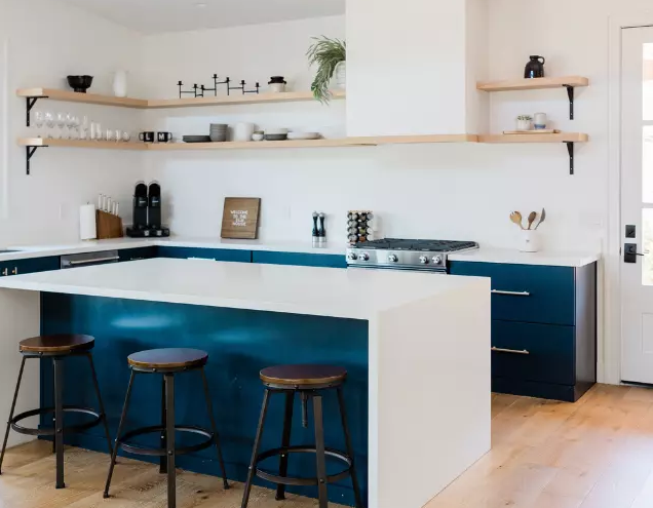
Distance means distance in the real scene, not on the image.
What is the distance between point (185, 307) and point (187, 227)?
3450 mm

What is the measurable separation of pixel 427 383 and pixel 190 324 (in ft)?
3.55

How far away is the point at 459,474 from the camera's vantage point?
3851 millimetres

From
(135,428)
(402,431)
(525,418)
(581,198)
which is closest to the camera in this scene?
(402,431)

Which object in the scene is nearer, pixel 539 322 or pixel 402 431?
pixel 402 431

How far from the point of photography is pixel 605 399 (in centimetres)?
529

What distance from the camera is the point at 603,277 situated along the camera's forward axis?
5656mm

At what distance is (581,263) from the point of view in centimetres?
520

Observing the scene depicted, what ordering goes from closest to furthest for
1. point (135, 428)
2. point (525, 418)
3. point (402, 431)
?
1. point (402, 431)
2. point (135, 428)
3. point (525, 418)

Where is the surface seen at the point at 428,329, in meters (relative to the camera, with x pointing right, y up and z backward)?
(0.40, -0.30, -3.52)

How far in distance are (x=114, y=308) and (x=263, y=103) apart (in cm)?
308

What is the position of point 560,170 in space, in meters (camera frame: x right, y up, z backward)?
(1.48, 0.53, -5.78)

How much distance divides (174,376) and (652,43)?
364cm

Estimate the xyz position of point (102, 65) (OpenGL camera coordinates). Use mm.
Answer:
(-1739, 1463, -6944)

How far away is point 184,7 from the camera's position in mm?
6513

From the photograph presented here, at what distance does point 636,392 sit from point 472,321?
2020mm

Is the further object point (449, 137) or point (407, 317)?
point (449, 137)

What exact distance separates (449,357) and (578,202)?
2403mm

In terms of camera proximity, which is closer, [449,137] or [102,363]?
[102,363]

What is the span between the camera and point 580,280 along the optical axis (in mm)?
5239

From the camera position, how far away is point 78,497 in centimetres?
353

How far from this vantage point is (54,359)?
12.3ft

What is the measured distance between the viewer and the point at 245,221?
694cm
